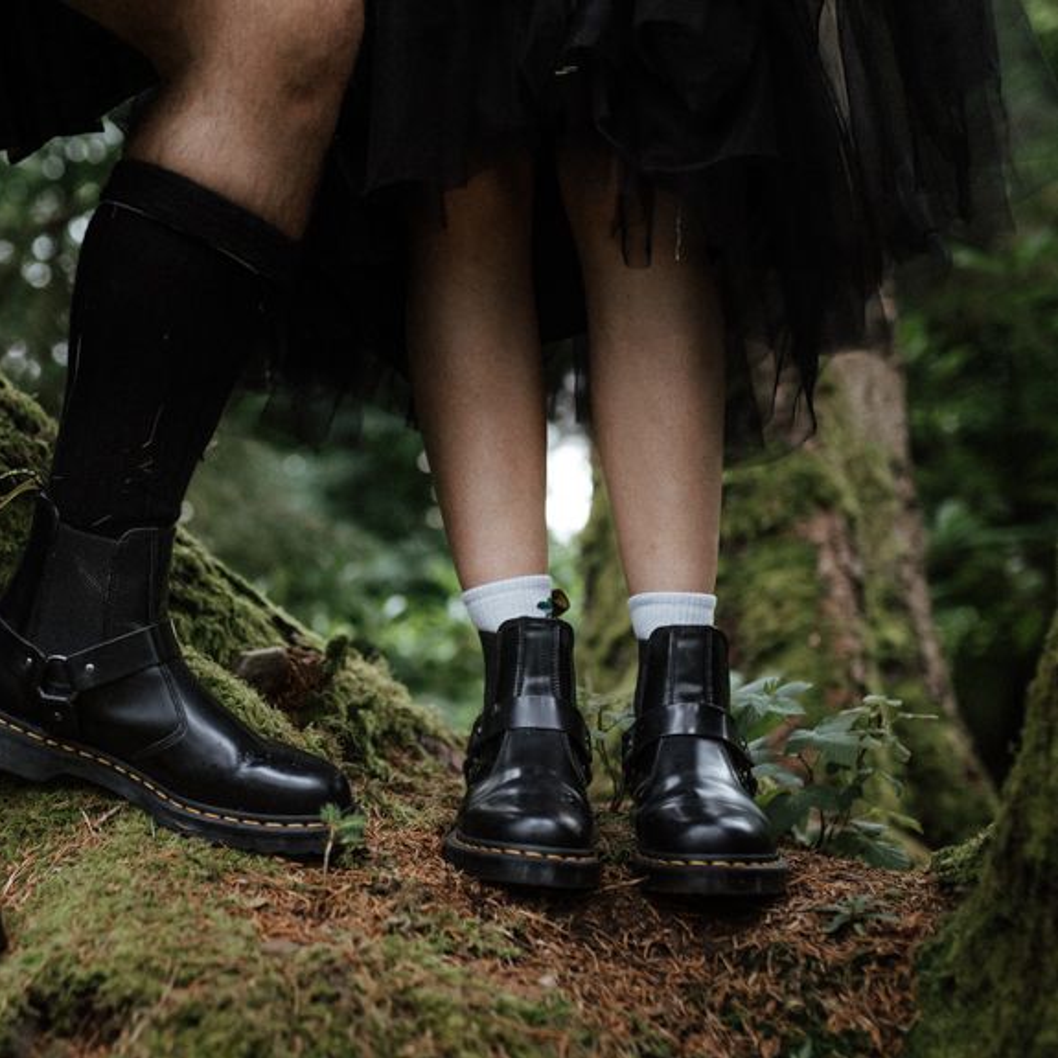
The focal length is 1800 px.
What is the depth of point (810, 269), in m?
1.32
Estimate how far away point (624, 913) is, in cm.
120.0
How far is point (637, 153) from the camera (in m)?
1.21
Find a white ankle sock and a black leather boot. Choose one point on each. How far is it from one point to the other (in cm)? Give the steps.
White ankle sock: at (508, 600), depth ≈ 131.5 cm
Black leather boot: at (126, 701), depth ≈ 123.6 cm
Offset in the image plane ≈ 27.7 cm
Depth offset = 131.5 - 123.6 = 7.9 cm
Total distance = sqrt(offset in the image plane^2 + depth offset^2) = sqrt(27.7^2 + 7.9^2) = 28.8 cm
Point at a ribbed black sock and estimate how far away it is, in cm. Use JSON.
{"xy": [155, 345], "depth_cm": 119.9}
